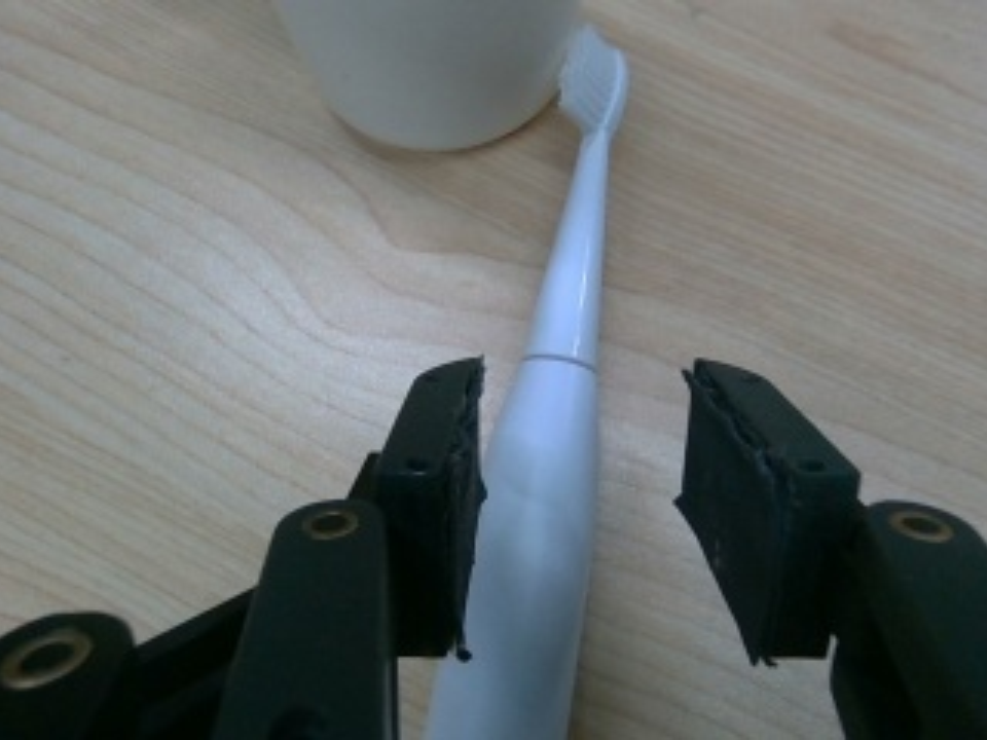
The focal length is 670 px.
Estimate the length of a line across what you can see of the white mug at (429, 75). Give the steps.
Physical size ≈ 5.5 cm
Edges: (316, 75), (556, 75)
Size in the image = 556 − 316 = 240 px
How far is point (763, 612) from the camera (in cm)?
7.4
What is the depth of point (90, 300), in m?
0.160
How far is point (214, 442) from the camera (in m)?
0.148
